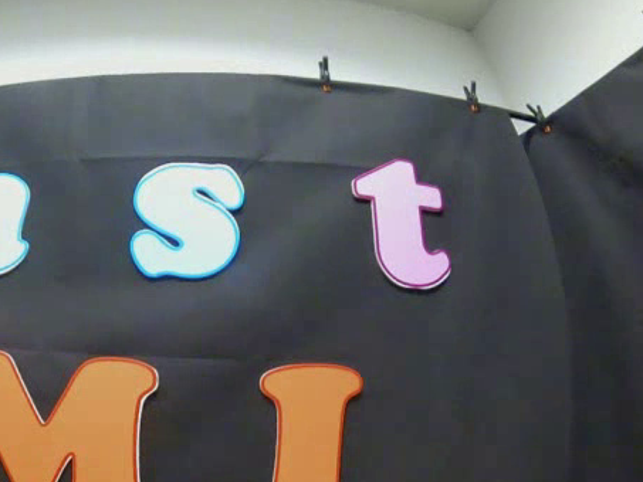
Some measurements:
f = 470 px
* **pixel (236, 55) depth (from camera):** 60.8 inches.
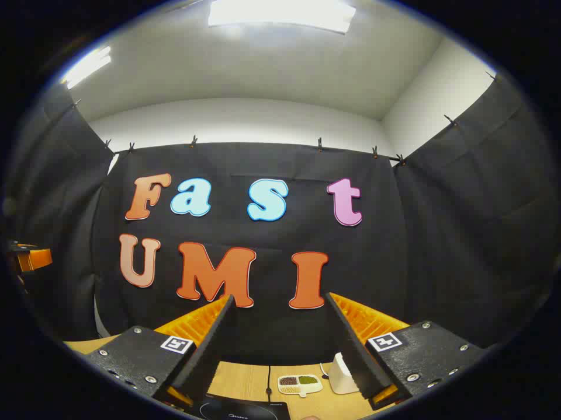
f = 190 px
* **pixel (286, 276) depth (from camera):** 29.4 inches.
